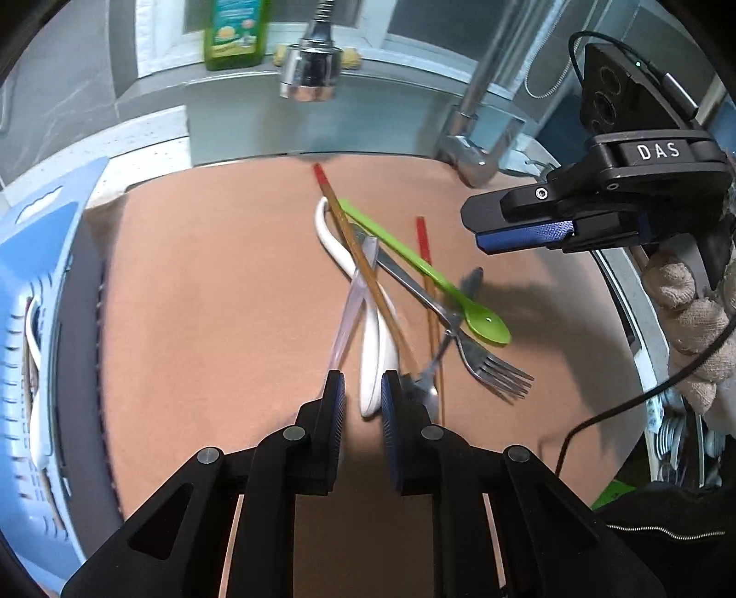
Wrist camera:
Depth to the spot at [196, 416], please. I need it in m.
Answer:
Roughly 0.133 meters.
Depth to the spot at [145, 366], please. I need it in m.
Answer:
Roughly 0.138 meters.
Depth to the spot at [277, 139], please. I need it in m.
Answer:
Roughly 0.277 meters.
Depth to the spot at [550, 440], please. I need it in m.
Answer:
Roughly 0.166 meters.
